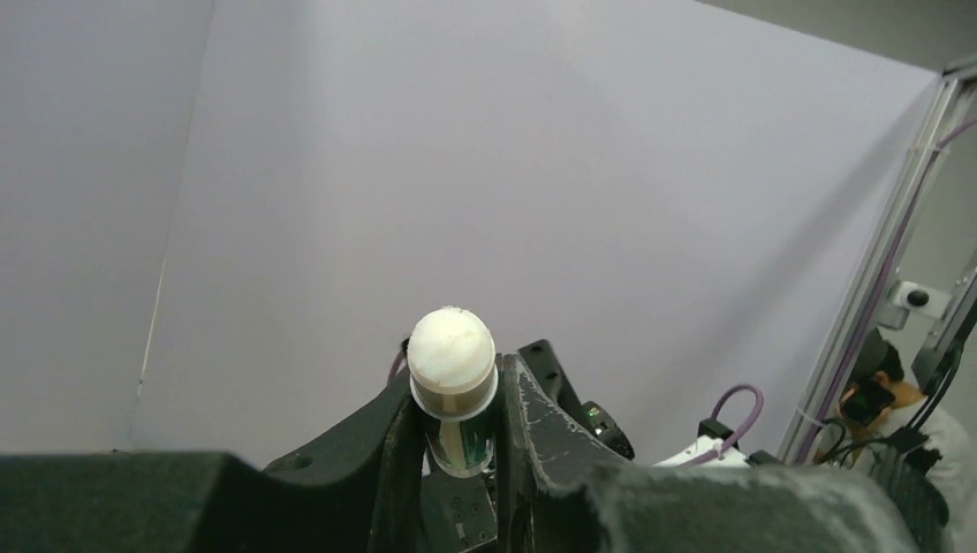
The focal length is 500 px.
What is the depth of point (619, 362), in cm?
75.6
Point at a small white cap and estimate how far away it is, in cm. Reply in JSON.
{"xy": [449, 346], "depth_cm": 10.1}
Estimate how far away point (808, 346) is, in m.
0.727
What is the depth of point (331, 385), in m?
0.808
